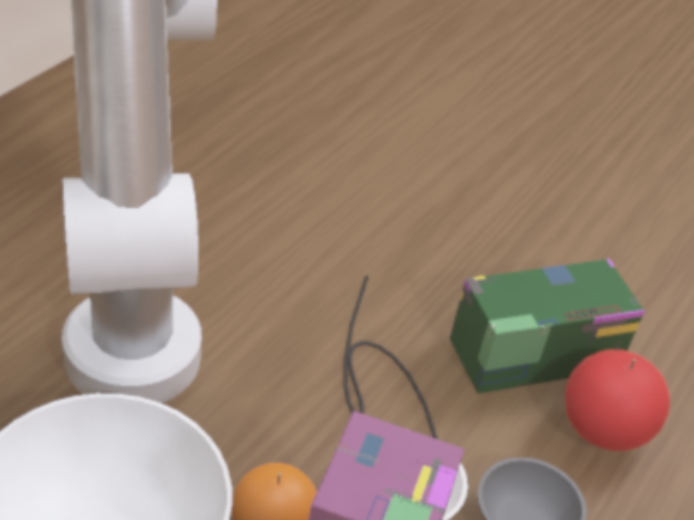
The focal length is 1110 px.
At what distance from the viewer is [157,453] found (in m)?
0.797

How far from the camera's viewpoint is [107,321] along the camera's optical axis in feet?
2.721

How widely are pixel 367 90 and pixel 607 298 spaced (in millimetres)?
428

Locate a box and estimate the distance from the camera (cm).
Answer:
(541, 322), 88.3 cm

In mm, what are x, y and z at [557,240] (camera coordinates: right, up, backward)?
(202, 19, -1077)

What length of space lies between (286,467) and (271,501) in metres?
0.033

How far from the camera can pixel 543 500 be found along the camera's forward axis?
83.9 centimetres

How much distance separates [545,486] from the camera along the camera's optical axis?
842mm

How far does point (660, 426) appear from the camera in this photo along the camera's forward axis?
0.857 metres

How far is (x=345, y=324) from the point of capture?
0.959m

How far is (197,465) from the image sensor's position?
78.1 centimetres

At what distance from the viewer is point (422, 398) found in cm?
90.2

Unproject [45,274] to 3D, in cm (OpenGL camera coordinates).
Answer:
(-26.2, -1.3, -96.0)

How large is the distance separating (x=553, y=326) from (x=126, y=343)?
335 millimetres

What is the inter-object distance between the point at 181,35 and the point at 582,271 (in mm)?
407

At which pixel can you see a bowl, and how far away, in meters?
(95, 505), 0.788 meters
